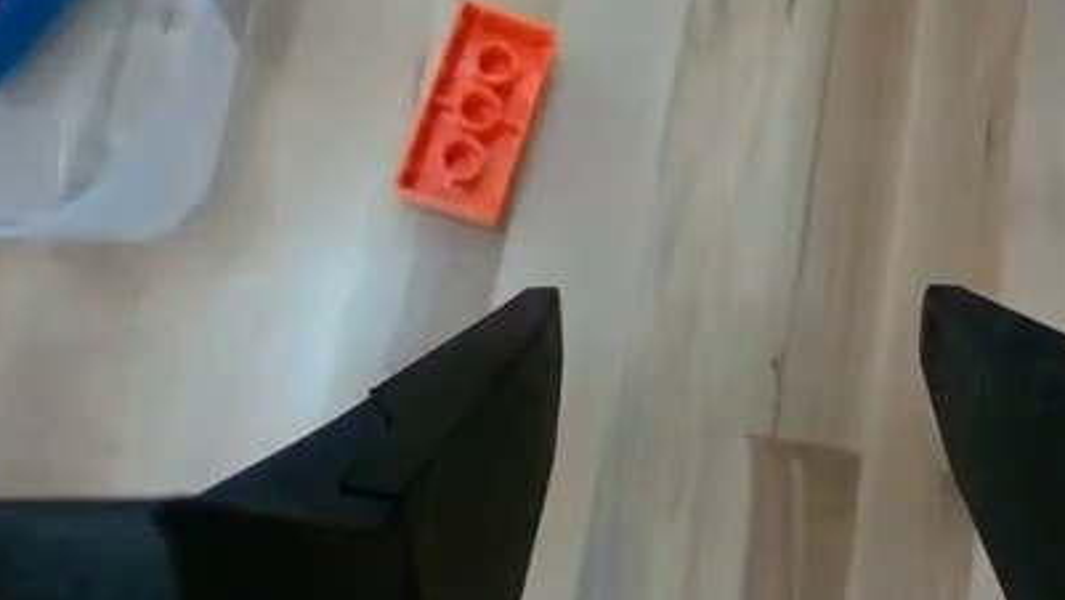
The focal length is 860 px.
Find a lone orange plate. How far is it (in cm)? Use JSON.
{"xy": [474, 112], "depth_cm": 26.6}
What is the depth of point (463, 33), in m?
0.267
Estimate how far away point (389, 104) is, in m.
0.278
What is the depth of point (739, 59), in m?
0.306
